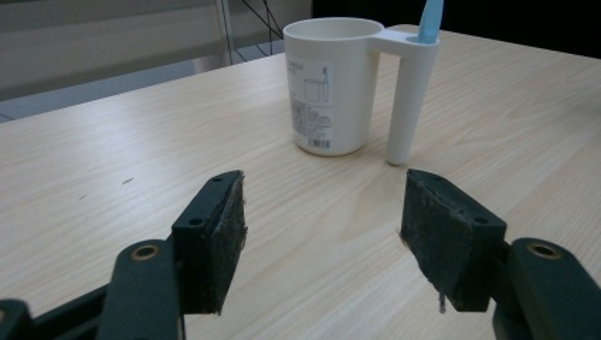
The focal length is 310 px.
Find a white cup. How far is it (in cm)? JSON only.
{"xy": [335, 46], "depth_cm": 20.5}
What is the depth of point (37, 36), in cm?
112.1
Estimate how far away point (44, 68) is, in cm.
117.7
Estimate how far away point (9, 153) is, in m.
0.28
